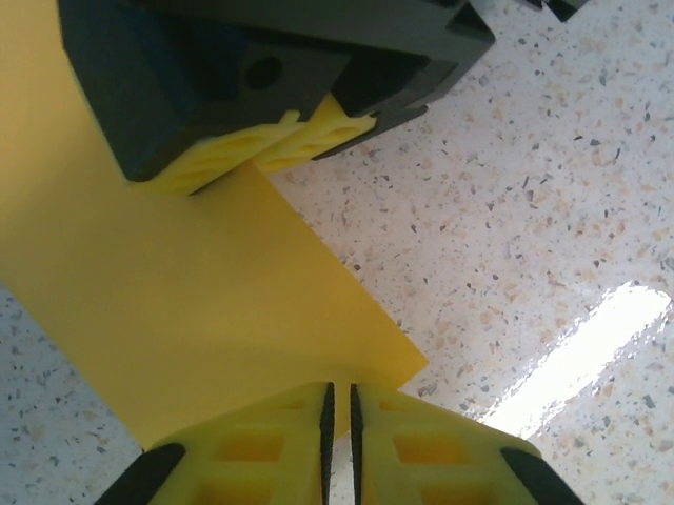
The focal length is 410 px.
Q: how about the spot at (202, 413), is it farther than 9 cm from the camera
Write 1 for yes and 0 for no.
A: 1
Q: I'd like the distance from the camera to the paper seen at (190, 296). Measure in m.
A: 0.13
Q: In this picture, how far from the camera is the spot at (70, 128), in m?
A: 0.14
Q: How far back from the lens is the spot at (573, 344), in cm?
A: 12
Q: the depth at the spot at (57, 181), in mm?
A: 144
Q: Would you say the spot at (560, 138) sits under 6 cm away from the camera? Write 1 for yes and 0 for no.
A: 0
